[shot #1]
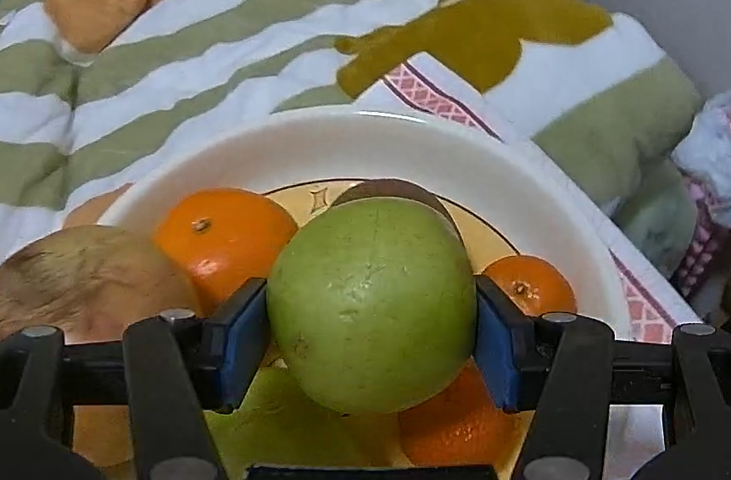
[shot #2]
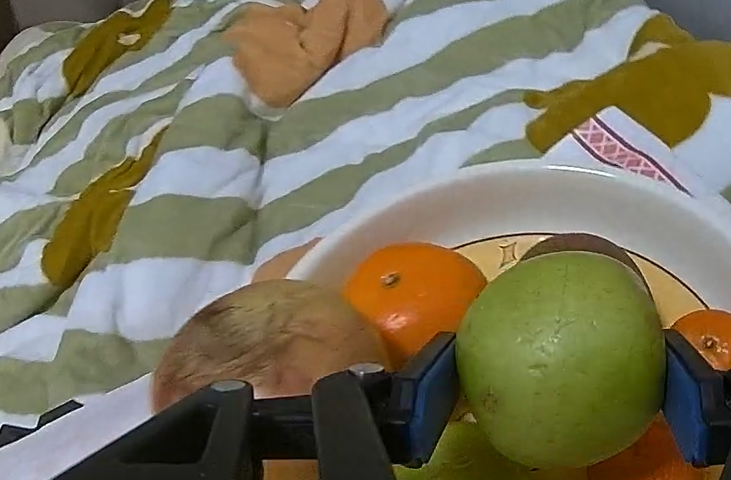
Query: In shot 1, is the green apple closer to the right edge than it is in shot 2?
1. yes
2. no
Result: 2
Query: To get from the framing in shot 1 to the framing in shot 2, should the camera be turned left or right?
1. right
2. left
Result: 2
